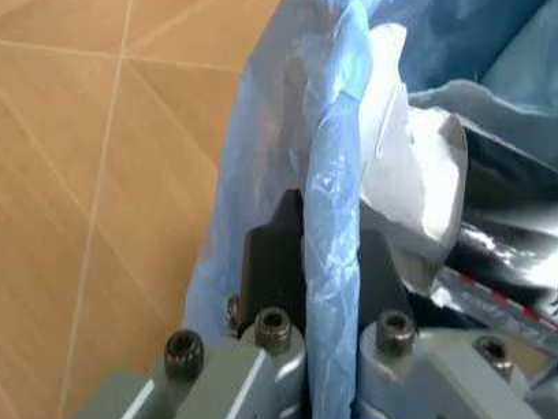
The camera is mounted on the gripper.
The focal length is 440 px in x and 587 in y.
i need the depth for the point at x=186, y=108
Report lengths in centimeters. 58.8 centimeters from the camera.
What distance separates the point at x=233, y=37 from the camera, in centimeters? It's about 65.4 centimeters away.
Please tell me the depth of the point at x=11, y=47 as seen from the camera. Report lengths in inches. The point at x=11, y=47 sits about 22.7 inches away.
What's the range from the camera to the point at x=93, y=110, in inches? It's about 22.1 inches away.
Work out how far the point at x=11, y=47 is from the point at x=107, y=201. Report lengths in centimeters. About 22.5 centimeters.
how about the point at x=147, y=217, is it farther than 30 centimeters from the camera Yes.
